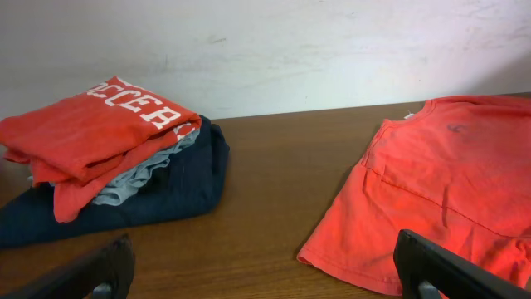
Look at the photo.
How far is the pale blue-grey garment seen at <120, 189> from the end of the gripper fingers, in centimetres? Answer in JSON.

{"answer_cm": 27.8}

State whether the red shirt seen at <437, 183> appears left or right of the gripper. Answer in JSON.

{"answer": "right"}

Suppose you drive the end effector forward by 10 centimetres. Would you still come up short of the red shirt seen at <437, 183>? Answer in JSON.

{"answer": true}

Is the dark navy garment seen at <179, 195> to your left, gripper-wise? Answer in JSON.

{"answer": true}

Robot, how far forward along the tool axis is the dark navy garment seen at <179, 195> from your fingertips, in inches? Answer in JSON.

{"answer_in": 8.1}

